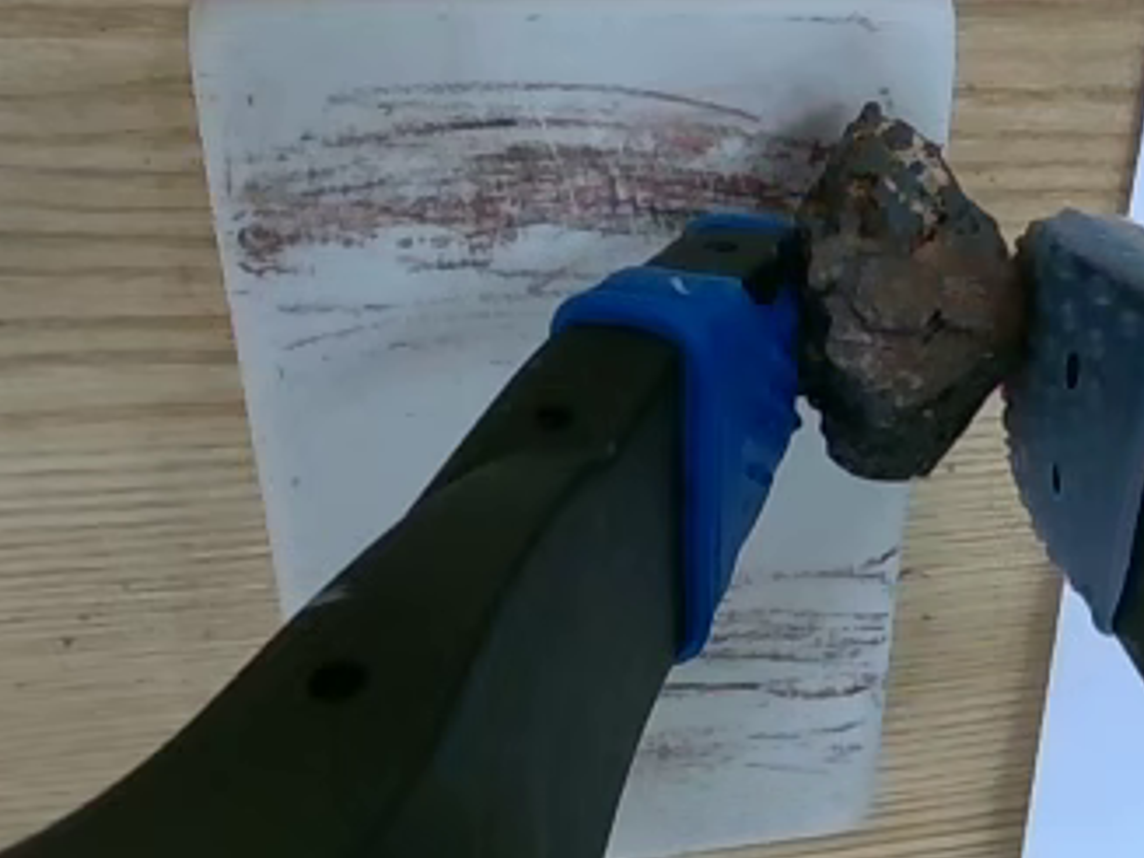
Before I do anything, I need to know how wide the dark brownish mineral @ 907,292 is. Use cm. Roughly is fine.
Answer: 2 centimeters
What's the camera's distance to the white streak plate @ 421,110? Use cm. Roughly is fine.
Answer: 11 centimeters
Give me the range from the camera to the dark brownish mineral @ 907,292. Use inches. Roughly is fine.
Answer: 5 inches
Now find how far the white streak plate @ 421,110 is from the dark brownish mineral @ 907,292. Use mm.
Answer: 50 millimeters
